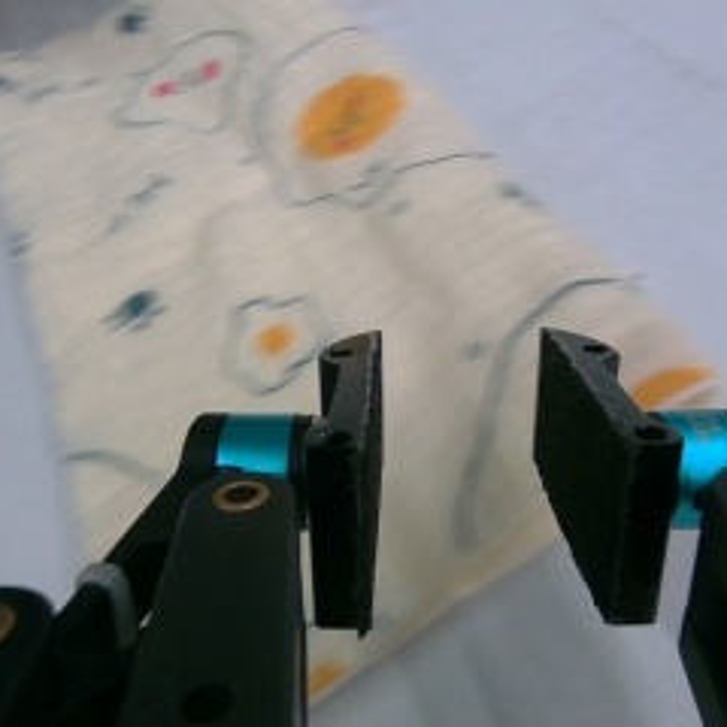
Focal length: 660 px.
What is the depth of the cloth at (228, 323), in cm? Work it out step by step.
True span: about 15.8 cm
Endpoints: (70, 474), (450, 113)
Apparent span = sqrt((450 - 70)^2 + (474 - 113)^2) = 524 px
Distance from the camera = focal length * true span / apparent span = 660 * 15.8 / 524 = 19.9 cm
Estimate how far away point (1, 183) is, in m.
0.26
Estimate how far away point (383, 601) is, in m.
0.14
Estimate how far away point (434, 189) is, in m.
0.20
